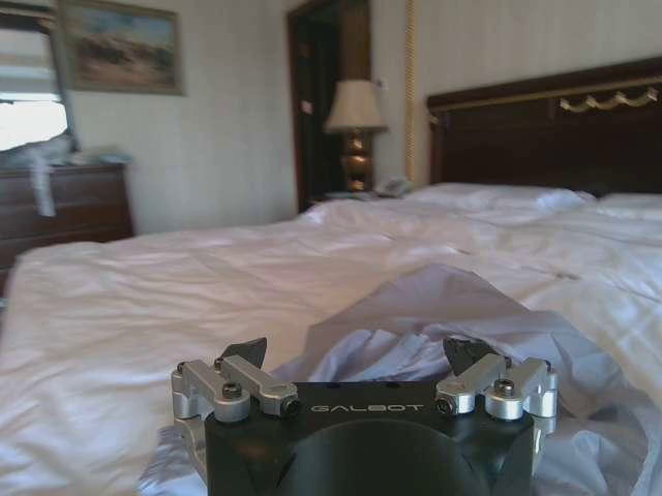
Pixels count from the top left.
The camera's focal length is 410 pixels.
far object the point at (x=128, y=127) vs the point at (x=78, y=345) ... The point at (x=128, y=127).
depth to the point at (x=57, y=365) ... 59.0 centimetres.
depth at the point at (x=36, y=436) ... 45.5 centimetres.
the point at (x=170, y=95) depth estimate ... 326.2 centimetres.
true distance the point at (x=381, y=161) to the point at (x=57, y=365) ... 263.6 centimetres.
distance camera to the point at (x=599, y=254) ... 89.8 centimetres.
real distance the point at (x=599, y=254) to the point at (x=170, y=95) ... 329.1 centimetres.
